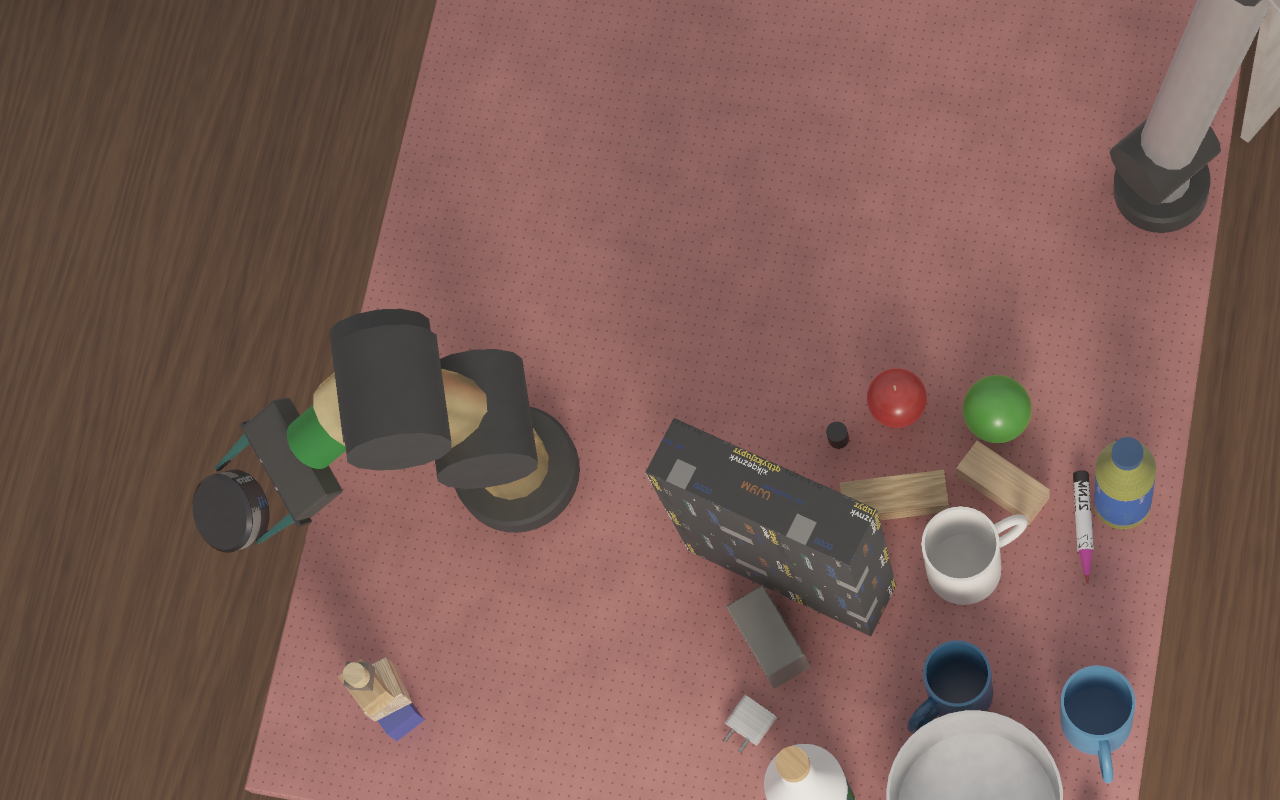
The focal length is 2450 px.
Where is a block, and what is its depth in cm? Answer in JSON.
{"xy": [1002, 482], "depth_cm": 252.3}
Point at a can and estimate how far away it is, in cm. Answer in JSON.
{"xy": [230, 510], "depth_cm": 257.8}
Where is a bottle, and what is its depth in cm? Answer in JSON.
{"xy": [1124, 483], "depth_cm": 239.0}
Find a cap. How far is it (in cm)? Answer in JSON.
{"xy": [837, 435], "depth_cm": 257.3}
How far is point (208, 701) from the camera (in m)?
3.606
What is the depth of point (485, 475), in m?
2.456
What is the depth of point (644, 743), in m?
2.530
